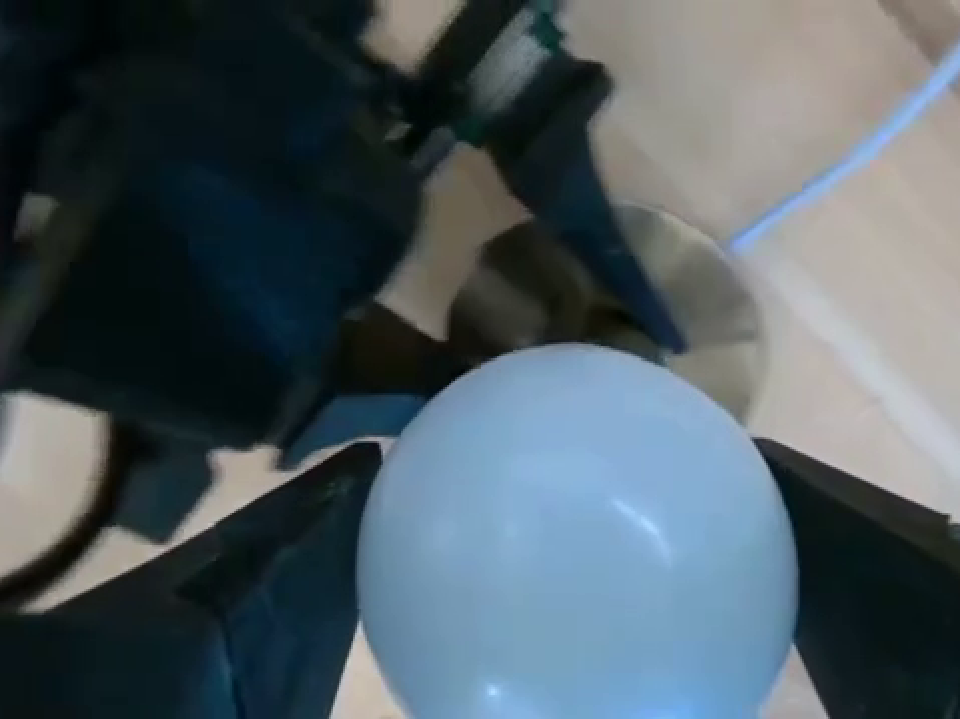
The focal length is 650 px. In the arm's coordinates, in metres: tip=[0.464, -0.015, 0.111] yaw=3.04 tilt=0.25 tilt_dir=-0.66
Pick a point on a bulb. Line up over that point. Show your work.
Bulb: pixel (574, 533)
Going straight down, the gripper lands at: (573, 472)
Error right in the picture ≈ 0.003 m
Error up in the picture ≈ 0.005 m (as if seen from straight overhead; perspective puts the point's pixel below the landing spot)
Picture right, in the arm's axes = (cos(yaw), sin(yaw)) = (cos(3.04), sin(3.04)) = (-0.995, 0.101)
Picture up, in the arm's axes = (-sin(yaw), cos(yaw)) = (-0.101, -0.995)
Move = error right × picture right + error up × picture up = 0.003 × (-0.995, 0.101) + 0.005 × (-0.101, -0.995) = (-0.003, -0.005) m
New position = tip + move = (0.464, -0.015) + (-0.003, -0.005) = (0.461, -0.020) m
Distance to move = √((-0.003)² + (-0.005)²) = 0.006 m
Lined up already (within 0.02 m)? 0.006 < 0.02, so yes
